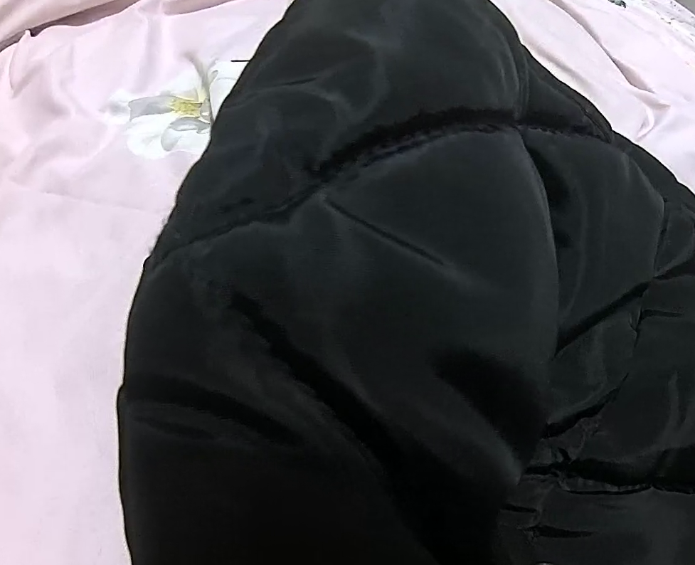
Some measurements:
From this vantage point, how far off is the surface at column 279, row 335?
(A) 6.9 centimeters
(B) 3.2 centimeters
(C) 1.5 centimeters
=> A
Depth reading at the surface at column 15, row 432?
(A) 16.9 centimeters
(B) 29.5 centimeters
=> A
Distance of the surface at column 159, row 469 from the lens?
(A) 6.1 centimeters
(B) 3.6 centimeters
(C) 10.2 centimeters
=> A
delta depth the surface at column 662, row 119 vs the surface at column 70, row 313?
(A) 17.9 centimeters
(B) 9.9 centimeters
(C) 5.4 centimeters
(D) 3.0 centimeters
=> A
